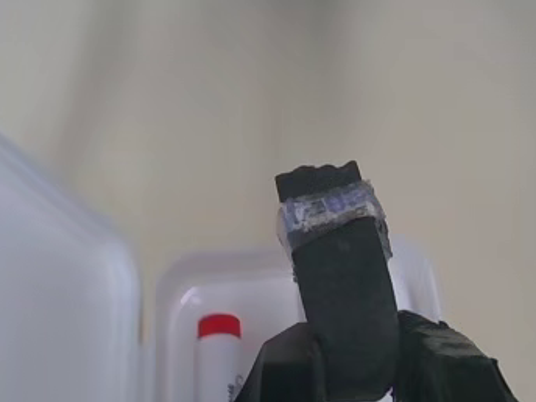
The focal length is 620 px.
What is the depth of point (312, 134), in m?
0.249
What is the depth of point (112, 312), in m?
0.212
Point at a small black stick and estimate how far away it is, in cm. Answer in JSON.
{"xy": [335, 276], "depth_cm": 8.9}
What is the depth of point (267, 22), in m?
0.283
